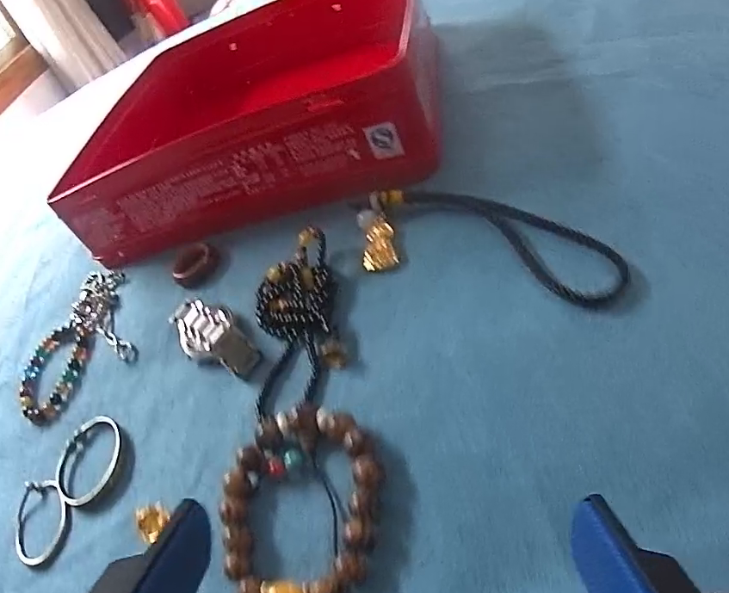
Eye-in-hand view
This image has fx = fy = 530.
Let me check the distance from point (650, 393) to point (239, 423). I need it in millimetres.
Straight line: 164 mm.
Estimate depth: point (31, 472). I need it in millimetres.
I'd say 248 mm.
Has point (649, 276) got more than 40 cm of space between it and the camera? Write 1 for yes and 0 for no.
0
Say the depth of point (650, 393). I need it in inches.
Close to 6.4 in.
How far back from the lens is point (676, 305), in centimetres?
Approximately 17.9 cm.
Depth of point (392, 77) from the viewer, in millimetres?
I'd say 238 mm.
